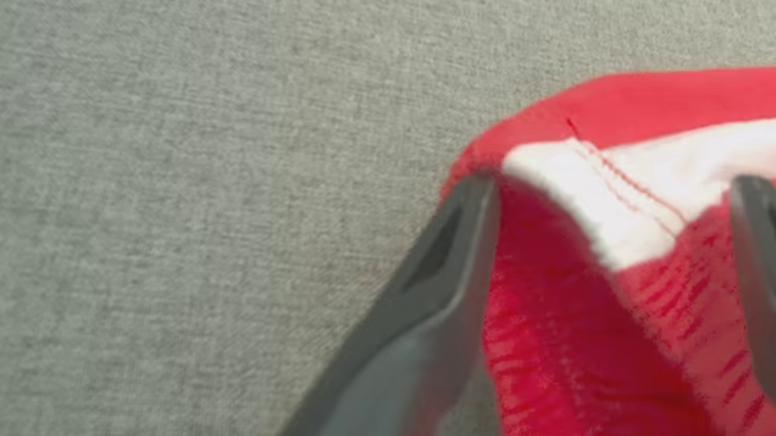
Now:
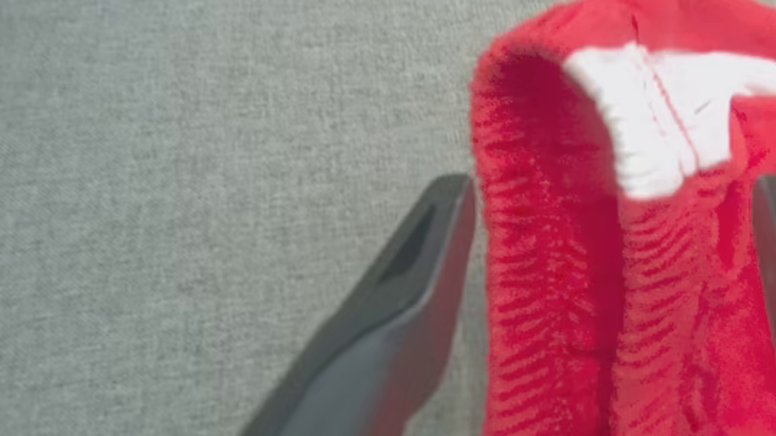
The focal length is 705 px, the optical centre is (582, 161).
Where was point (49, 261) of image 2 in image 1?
out of view
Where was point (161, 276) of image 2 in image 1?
out of view
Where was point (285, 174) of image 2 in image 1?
out of view
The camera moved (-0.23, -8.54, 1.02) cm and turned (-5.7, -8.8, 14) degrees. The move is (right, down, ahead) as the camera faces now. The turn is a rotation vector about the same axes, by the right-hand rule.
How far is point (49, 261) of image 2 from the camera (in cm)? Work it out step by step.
Same point in image 1: out of view, so can't triangulate
Depth ≈ 16.4 cm
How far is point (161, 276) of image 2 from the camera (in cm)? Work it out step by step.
Same point in image 1: out of view, so can't triangulate
Depth ≈ 16.5 cm
